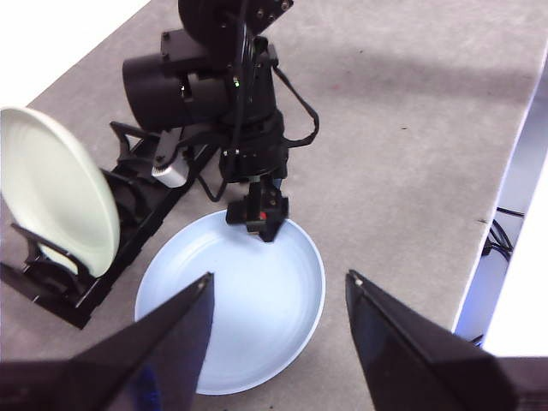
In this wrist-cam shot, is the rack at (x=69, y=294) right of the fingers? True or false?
false
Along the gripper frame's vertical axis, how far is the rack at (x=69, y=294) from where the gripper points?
Down 176 millimeters.
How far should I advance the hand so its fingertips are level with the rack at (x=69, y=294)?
261 millimeters.
